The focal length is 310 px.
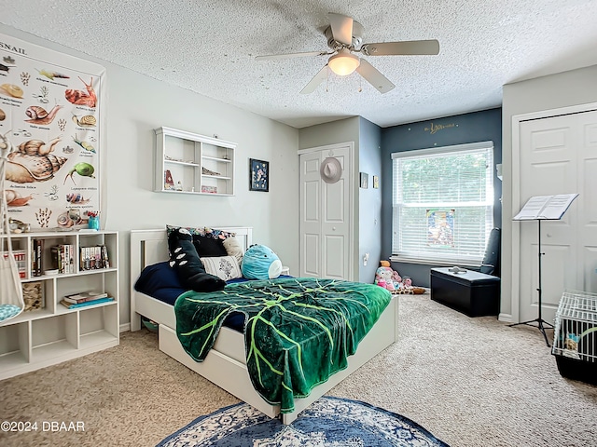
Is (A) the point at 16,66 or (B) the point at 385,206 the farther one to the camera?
(B) the point at 385,206

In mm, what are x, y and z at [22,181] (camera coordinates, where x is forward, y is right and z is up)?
(2520, -2216, 341)

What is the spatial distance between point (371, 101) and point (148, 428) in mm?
3965

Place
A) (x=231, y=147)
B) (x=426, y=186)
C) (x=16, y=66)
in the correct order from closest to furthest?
(x=16, y=66) < (x=231, y=147) < (x=426, y=186)

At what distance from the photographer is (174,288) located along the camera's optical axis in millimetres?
2855

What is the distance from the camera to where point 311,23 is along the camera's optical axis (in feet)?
7.93

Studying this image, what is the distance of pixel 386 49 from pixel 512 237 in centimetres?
256

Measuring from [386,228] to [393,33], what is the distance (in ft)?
10.8

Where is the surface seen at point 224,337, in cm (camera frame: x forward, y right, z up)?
(203, -48, -74)

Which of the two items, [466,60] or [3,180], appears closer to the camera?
[3,180]

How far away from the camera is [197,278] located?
8.76 feet

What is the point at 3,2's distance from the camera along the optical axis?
2.19m

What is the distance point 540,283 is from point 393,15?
2.85 metres

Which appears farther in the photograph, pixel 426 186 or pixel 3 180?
pixel 426 186

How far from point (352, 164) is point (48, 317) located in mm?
3887

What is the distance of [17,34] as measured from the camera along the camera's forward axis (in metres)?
2.51

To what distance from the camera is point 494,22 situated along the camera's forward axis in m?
2.39

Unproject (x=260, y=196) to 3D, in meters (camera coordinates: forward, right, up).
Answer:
(4.66, -0.56, 0.40)

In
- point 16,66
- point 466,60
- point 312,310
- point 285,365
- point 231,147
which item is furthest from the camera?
point 231,147

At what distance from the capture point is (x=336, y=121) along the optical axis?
15.9ft

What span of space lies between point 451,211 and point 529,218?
169cm

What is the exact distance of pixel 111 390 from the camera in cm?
209

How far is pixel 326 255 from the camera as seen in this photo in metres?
4.96
